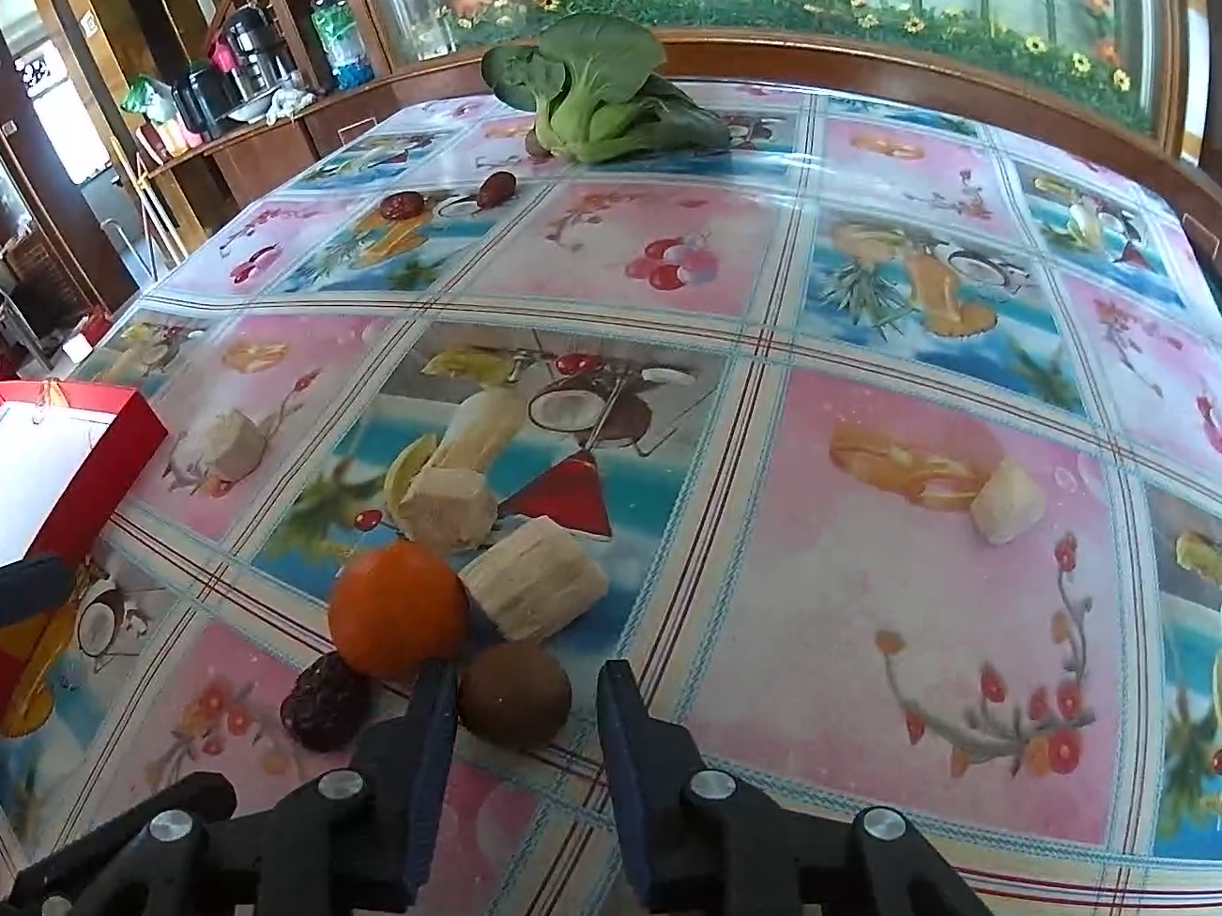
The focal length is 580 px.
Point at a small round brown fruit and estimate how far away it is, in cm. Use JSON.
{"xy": [514, 688], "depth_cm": 11.4}
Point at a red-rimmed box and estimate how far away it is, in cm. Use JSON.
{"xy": [40, 464], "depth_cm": 25.8}
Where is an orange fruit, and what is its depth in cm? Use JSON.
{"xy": [394, 600], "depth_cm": 12.4}
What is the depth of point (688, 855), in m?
0.067
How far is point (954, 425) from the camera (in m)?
0.148
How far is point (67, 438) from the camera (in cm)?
26.6
